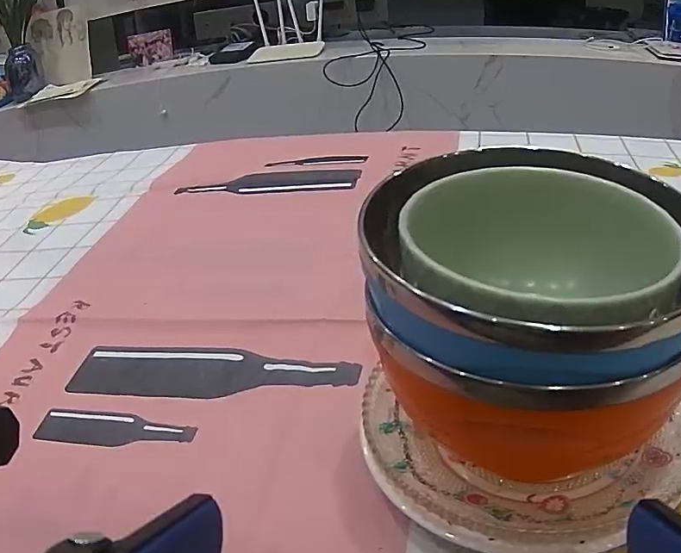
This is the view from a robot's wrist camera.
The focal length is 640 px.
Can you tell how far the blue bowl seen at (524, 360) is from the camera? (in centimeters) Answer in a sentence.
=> Measured from the camera, the blue bowl seen at (524, 360) is 17.1 cm away.
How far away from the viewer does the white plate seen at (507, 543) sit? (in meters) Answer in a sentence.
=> The white plate seen at (507, 543) sits 0.206 m from the camera.
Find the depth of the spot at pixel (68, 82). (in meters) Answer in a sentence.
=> Seen from the camera, the spot at pixel (68, 82) lies at a depth of 1.885 m.
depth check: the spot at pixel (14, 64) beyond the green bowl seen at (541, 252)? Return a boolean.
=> True
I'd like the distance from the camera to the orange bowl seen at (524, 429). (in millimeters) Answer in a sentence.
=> The orange bowl seen at (524, 429) lies at roughly 183 mm from the camera.
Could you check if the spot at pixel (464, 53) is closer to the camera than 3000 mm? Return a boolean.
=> True
